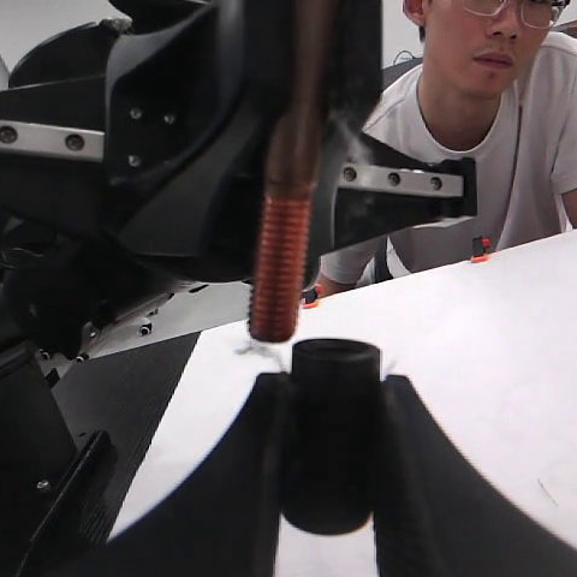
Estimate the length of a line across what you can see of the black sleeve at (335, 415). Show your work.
Physical size ≈ 3.4 cm
Opposite edges: (330, 535), (339, 340)
Apparent size = √((339 - 330)² + (535 - 340)²) = 195 px
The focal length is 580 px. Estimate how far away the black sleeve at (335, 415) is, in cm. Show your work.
Distance from the camera = focal length × physical size / apparent size = 580 × 3.4 / 195 = 10.1 cm
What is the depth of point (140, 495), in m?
0.383
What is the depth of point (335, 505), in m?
0.103
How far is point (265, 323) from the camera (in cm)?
11.6
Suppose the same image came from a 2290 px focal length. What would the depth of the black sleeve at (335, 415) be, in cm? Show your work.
Distance from the camera = focal length × physical size / apparent size = 2290 × 3.4 / 195 = 39.9 cm
